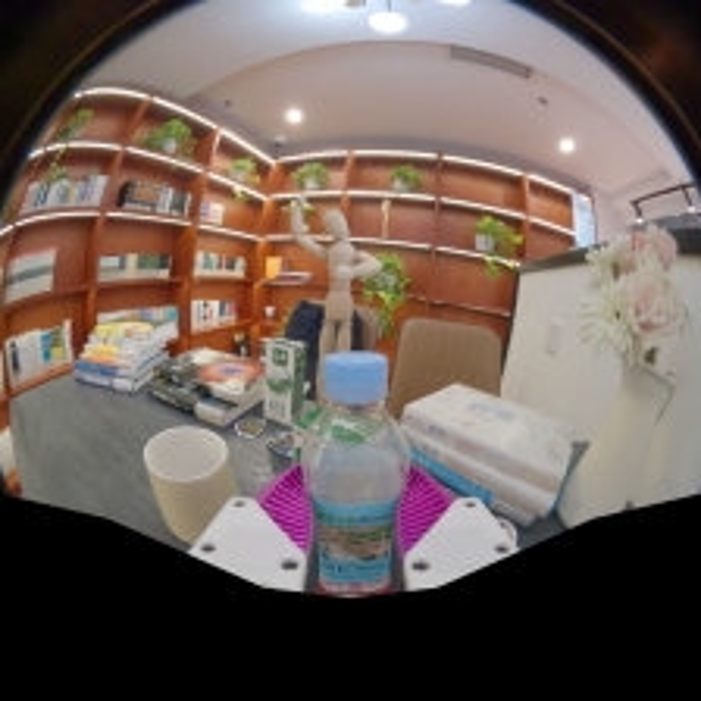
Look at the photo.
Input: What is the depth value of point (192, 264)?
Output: about 163.5 cm
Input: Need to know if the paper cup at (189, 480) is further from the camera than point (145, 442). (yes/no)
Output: no
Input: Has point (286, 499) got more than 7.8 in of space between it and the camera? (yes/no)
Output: no
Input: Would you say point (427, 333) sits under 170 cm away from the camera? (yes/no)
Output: yes
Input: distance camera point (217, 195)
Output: about 186.8 cm
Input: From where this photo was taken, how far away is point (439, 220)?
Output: about 203.3 cm
